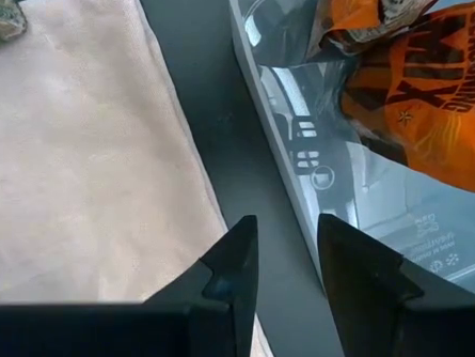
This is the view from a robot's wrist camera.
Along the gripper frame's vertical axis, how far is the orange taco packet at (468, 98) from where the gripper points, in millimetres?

Move 41 millimetres up.

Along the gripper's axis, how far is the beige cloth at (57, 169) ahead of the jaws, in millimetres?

46 millimetres from the fingertips.

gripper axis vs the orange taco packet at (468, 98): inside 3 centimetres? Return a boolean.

False

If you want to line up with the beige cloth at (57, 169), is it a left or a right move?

Easy: left.

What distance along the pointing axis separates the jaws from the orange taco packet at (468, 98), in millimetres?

Around 6 millimetres to go.

